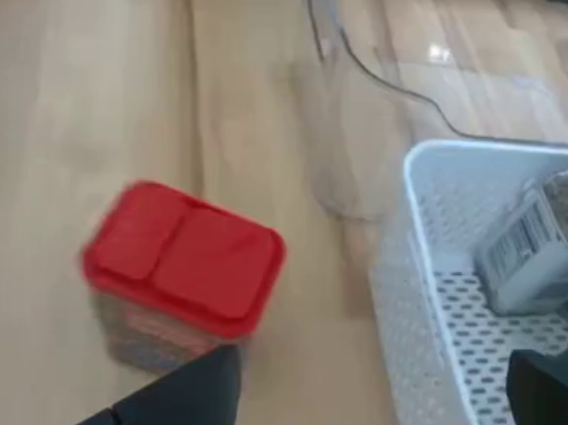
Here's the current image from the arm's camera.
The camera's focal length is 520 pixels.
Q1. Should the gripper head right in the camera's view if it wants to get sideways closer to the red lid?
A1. No.

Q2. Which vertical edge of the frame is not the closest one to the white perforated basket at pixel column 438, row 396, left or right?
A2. Left.

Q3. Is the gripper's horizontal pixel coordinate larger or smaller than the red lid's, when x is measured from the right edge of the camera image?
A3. Smaller.

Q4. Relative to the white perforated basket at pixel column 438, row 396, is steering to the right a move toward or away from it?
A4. Toward.

